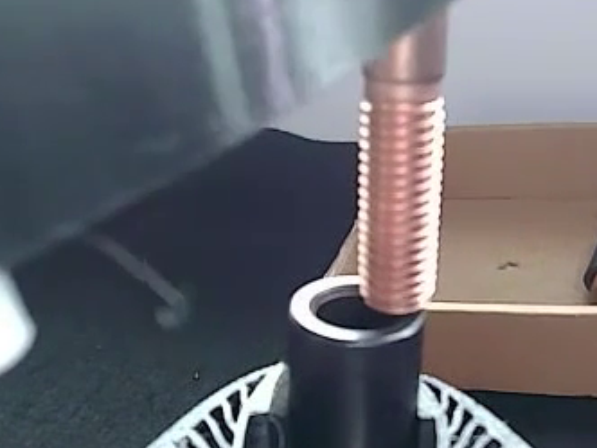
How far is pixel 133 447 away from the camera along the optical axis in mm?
332

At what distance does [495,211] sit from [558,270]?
2.46 inches

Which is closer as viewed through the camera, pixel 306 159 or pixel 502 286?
pixel 502 286

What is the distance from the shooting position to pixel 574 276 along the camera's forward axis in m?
0.38

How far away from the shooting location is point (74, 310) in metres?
0.43

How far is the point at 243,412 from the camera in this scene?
0.390 ft

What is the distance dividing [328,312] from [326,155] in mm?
425

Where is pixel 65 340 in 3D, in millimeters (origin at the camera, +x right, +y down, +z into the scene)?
(-114, 58, 411)

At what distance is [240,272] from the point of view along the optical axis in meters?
0.43

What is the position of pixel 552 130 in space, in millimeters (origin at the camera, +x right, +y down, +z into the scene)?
(130, -48, 411)

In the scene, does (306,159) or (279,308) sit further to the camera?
(306,159)

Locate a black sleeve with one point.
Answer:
(353, 416)

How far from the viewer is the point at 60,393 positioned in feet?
1.23

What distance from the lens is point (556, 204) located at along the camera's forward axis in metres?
0.42

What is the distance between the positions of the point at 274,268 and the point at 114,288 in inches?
3.43

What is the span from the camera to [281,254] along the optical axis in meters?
0.44

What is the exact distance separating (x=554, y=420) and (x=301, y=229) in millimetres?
200
